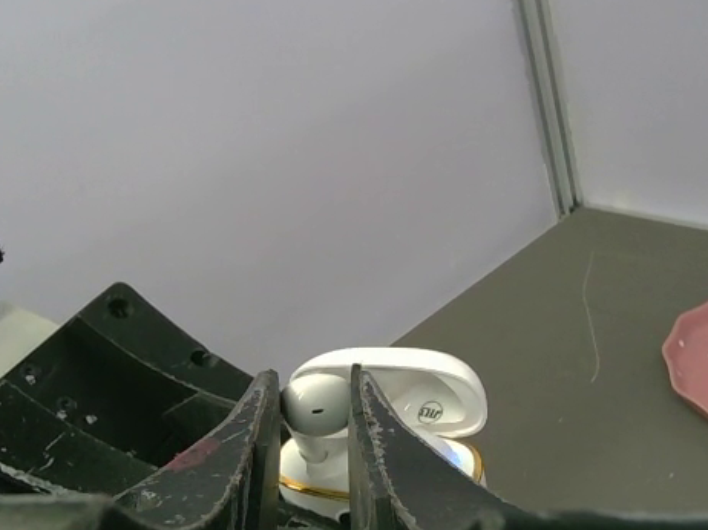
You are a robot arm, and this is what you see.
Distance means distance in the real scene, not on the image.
spatial distance pixel <152, 371> to pixel <71, 146> = 43.9 centimeters
spatial distance pixel <178, 146> to pixel <184, 431> = 45.9 centimeters
spatial distance pixel <629, 388> to pixel <192, 414> = 48.3 centimeters
depth to pixel <152, 371> = 18.5 centimeters
more remote of pixel <629, 388> and pixel <192, 414> = pixel <629, 388>
depth at pixel <178, 146> = 60.3 centimeters
pixel <88, 357> z-depth = 19.0 centimeters
